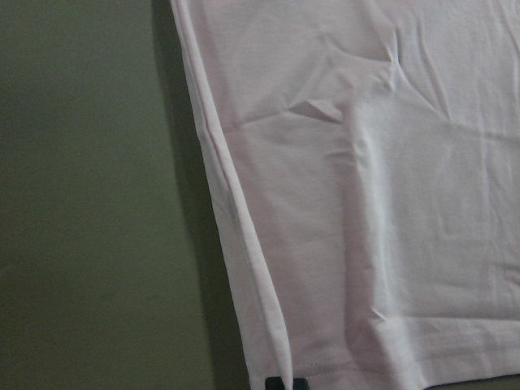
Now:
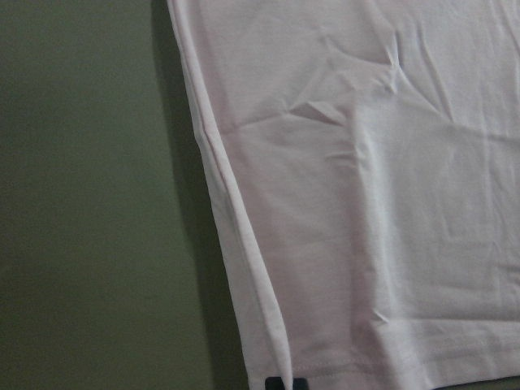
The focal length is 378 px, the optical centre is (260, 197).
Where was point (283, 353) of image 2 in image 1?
moved
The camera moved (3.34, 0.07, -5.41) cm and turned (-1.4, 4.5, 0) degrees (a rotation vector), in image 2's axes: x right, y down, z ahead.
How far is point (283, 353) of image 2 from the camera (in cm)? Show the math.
In image 1: it moved, so can't triangulate
Depth by eye ≈ 17.3 cm
